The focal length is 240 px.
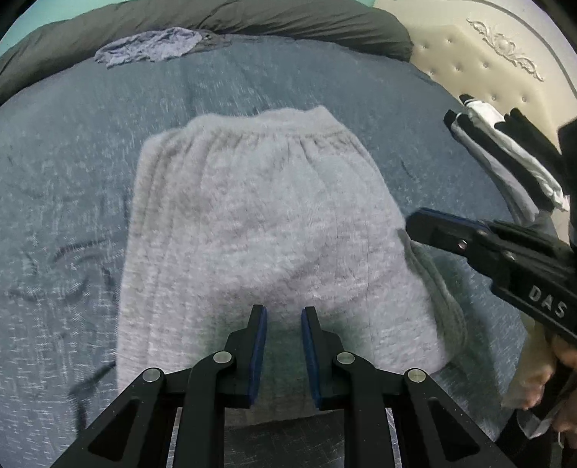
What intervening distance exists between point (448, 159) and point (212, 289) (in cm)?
50.4

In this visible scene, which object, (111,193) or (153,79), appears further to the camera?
(153,79)

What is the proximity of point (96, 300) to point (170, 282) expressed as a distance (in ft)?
0.277

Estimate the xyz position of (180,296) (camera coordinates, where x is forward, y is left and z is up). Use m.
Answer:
(0.131, 0.067, -0.038)

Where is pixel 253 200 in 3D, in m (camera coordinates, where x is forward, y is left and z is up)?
(0.156, 0.023, 0.023)

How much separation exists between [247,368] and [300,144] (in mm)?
168

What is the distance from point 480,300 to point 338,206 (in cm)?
23.9

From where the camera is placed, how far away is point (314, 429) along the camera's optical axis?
0.125m

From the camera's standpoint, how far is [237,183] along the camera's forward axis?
158mm

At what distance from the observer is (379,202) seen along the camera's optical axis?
176 mm

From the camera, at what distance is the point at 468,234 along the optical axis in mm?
100

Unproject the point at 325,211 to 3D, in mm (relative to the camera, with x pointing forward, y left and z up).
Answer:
(161, -25, 15)

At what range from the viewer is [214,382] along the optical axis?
0.199 feet

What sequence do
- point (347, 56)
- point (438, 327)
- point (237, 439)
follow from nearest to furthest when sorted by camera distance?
point (237, 439), point (438, 327), point (347, 56)

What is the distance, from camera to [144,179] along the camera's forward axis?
0.141 m

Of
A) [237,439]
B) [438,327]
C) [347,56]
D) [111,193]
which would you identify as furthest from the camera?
[347,56]

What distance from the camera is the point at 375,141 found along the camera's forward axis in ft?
1.122

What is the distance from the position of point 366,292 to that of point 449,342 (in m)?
0.091

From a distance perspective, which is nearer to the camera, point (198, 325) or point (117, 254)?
point (198, 325)

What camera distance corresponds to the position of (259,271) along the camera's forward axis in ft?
0.464

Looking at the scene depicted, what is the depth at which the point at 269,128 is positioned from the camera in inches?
7.41

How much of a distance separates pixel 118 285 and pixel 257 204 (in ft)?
0.425
